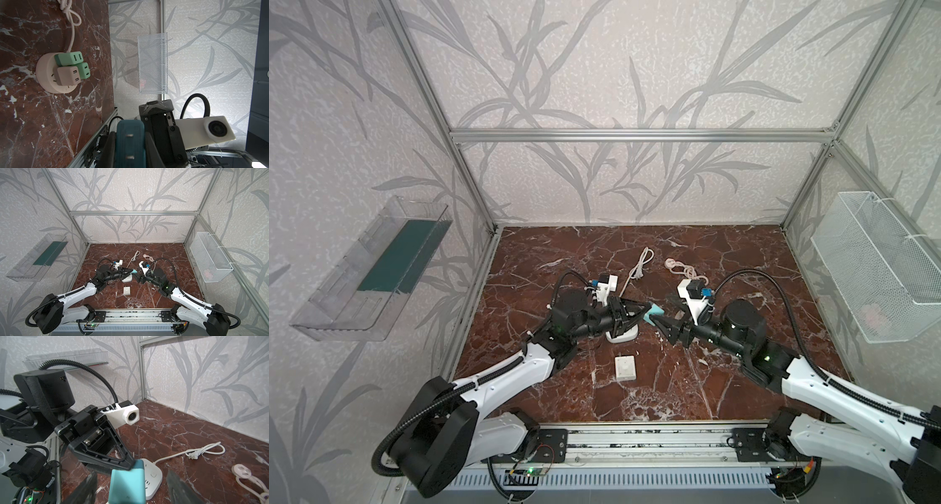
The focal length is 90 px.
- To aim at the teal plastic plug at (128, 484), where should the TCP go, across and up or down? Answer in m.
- left: 0.002 m; down: 0.019 m
